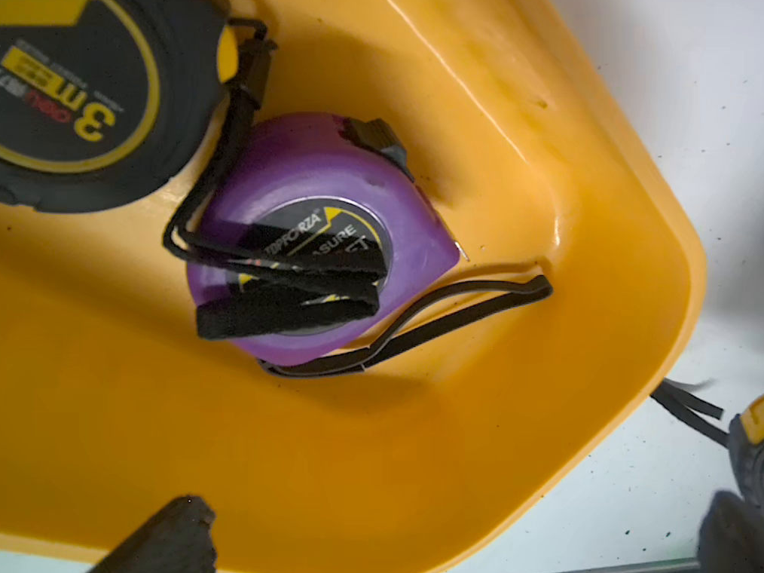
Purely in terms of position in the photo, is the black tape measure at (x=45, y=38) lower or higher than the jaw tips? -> Higher
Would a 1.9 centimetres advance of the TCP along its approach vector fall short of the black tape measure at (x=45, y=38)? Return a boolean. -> True
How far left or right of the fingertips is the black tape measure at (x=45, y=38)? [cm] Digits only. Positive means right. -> -7.9
